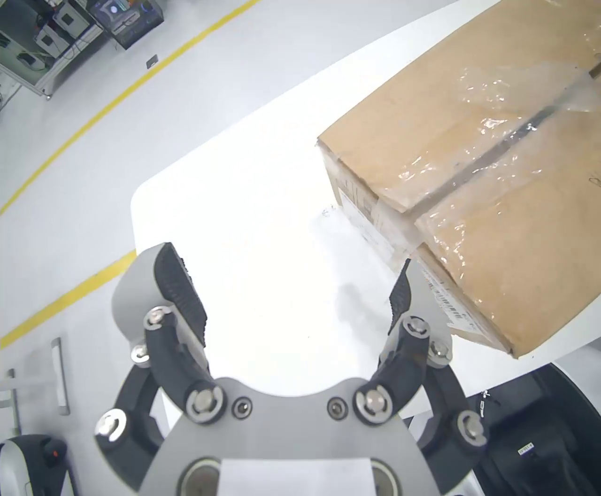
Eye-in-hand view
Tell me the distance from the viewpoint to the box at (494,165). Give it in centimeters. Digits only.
16.4
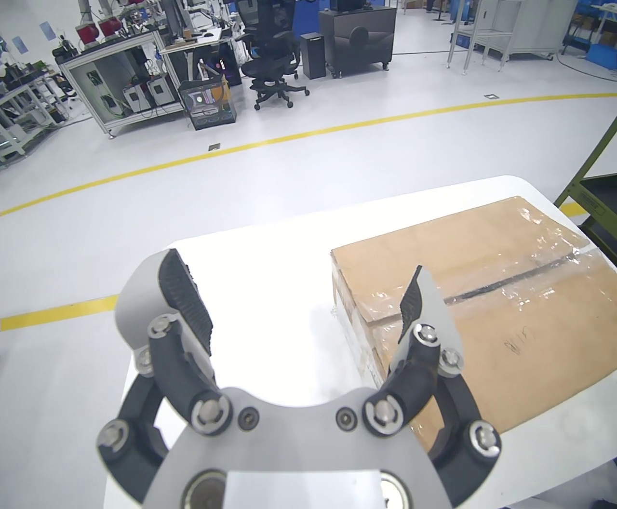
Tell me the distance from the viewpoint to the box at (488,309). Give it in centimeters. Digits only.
24.1
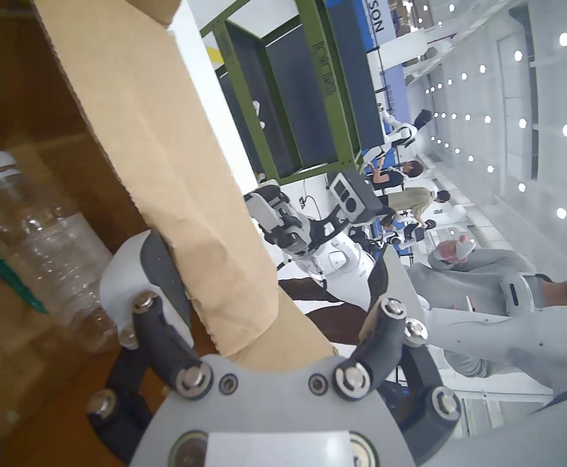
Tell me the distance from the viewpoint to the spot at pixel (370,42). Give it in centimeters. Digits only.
378.8
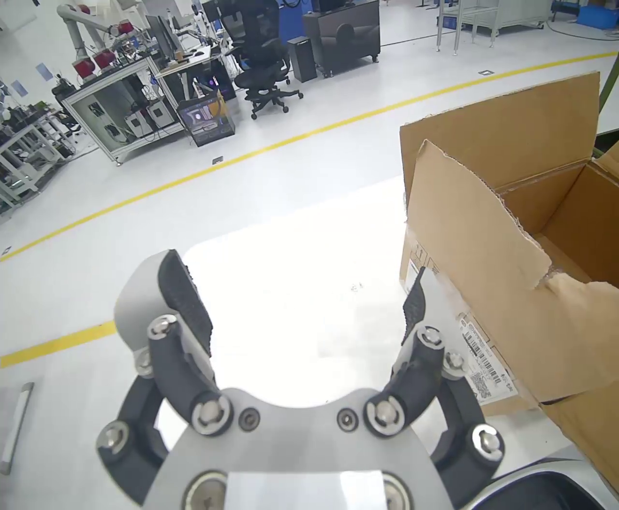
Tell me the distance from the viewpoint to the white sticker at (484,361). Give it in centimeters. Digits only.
23.7
